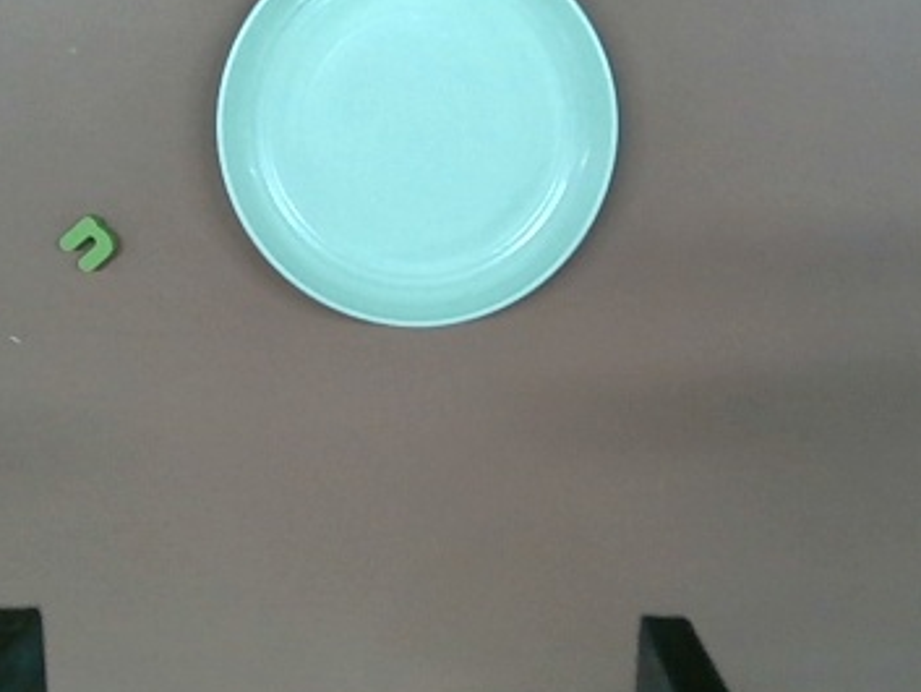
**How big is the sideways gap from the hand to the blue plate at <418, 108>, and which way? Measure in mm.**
right 16 millimetres

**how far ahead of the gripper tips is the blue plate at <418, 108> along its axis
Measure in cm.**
36.9 centimetres

